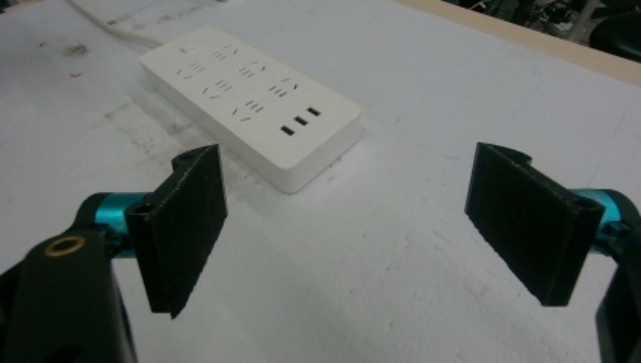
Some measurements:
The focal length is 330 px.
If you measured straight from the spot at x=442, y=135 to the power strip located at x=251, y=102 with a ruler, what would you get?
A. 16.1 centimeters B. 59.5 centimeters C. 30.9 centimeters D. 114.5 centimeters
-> A
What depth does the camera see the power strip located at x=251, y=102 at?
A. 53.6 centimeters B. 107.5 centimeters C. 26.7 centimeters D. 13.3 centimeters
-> C
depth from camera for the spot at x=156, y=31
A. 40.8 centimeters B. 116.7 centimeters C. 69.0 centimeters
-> A
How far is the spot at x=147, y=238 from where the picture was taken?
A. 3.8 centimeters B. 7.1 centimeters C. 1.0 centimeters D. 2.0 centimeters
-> B
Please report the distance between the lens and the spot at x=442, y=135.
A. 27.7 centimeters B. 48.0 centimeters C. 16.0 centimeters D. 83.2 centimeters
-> A
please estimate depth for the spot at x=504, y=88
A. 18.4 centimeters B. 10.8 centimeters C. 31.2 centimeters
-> C
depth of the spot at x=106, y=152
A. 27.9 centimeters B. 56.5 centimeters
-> A
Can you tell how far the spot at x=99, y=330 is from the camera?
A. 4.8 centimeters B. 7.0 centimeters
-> A
